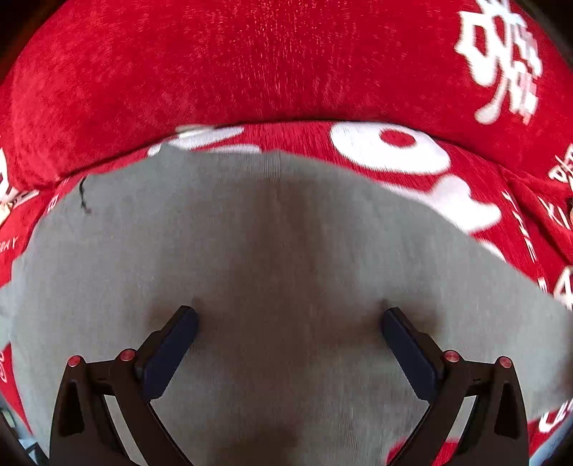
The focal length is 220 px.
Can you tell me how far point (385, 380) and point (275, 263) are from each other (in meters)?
0.084

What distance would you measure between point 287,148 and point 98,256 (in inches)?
6.82

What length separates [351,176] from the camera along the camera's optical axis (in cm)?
14.1

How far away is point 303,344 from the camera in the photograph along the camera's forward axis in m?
0.099

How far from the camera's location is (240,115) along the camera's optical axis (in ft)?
0.543

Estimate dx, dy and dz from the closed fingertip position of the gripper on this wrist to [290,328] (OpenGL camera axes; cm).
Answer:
(0.1, -0.6, 2.8)

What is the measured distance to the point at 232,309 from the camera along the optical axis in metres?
0.107

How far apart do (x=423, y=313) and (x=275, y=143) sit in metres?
0.161

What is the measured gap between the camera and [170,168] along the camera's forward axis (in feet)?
0.504

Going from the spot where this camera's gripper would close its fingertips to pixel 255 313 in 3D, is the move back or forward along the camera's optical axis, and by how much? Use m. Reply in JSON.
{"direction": "back", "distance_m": 0.024}

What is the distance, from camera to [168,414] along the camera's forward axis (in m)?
0.079

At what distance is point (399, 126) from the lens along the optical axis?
16.7 centimetres

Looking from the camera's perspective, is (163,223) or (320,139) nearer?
(163,223)

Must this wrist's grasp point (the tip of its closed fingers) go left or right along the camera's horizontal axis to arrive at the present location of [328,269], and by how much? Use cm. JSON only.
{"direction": "right", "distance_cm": 2.1}

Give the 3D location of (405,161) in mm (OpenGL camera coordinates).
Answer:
(99, 71, -158)

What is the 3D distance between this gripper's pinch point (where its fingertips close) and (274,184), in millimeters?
75

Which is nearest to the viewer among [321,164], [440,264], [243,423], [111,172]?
[243,423]

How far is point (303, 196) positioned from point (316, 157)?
4.3cm

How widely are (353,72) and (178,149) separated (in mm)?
153

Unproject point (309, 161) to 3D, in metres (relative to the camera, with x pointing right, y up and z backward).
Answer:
(0.015, 0.058, -0.147)

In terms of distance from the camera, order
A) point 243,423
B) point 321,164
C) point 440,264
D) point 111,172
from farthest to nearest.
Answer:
point 111,172 → point 321,164 → point 440,264 → point 243,423

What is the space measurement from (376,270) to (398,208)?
0.047m

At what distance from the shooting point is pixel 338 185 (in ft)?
0.450

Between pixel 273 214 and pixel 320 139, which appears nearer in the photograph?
pixel 273 214

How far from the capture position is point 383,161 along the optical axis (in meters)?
0.156

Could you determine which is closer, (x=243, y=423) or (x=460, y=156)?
(x=243, y=423)

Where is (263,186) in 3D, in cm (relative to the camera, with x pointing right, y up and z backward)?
(-1.6, 3.8, -13.9)
